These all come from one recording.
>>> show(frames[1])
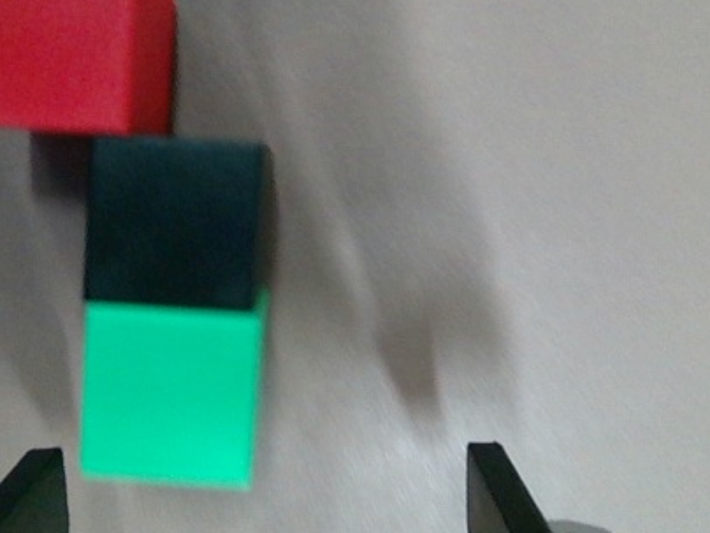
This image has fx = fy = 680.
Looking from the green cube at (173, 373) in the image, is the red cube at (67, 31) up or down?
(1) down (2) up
(2) up
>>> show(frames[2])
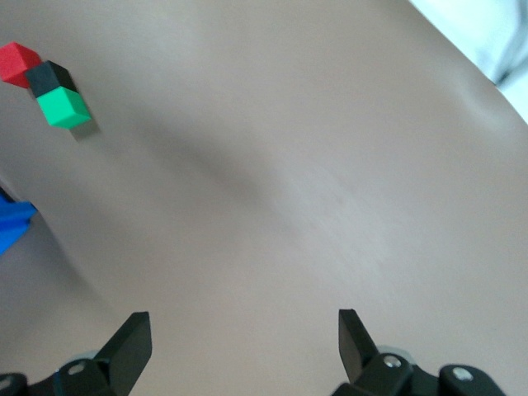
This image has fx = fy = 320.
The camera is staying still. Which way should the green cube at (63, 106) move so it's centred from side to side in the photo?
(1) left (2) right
(2) right
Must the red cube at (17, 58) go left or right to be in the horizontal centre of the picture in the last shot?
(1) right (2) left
(1) right
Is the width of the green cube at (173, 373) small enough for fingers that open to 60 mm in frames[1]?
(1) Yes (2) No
(1) Yes
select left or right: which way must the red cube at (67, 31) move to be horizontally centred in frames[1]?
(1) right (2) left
(1) right
